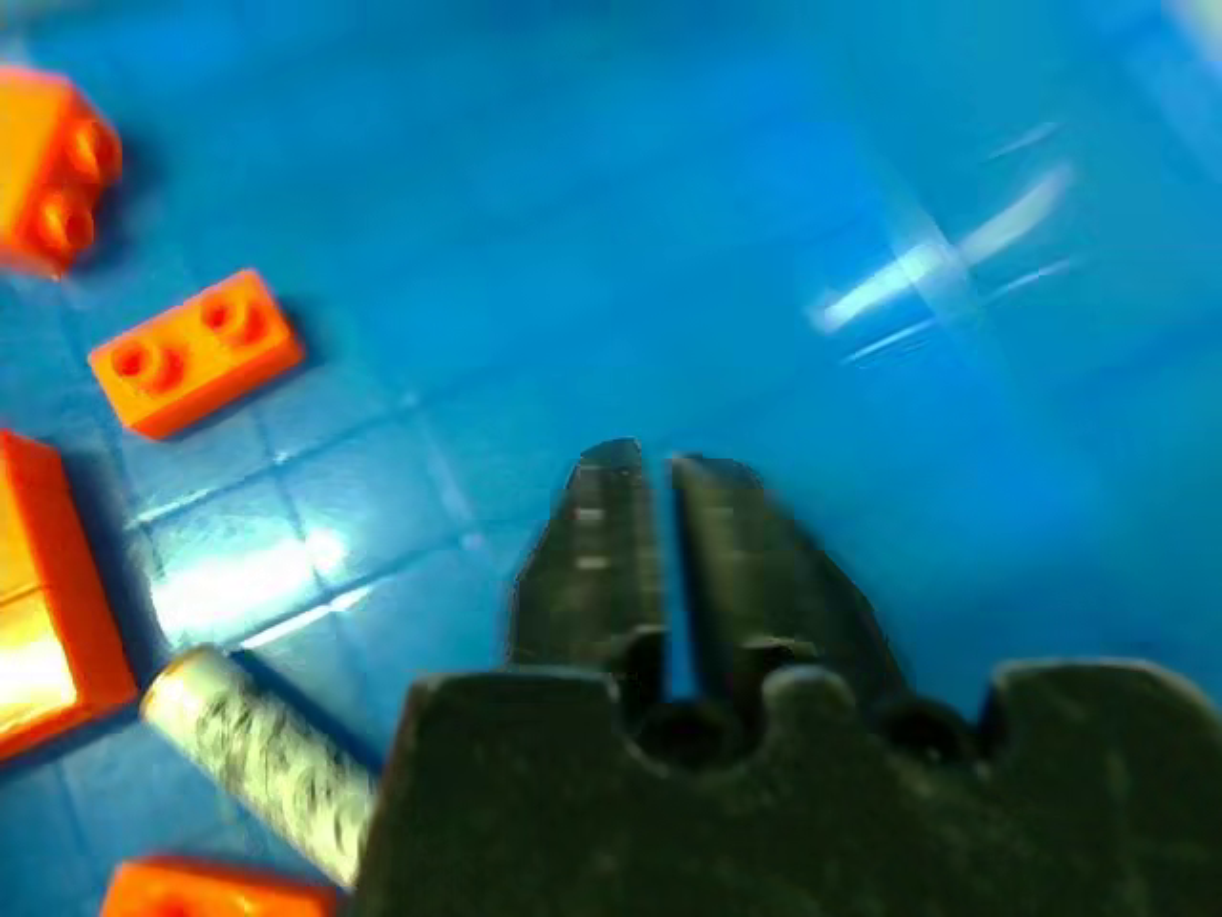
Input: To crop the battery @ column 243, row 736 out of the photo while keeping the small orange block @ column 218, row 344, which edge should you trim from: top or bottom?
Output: bottom
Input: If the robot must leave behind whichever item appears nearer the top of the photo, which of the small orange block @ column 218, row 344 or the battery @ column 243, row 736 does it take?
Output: the battery
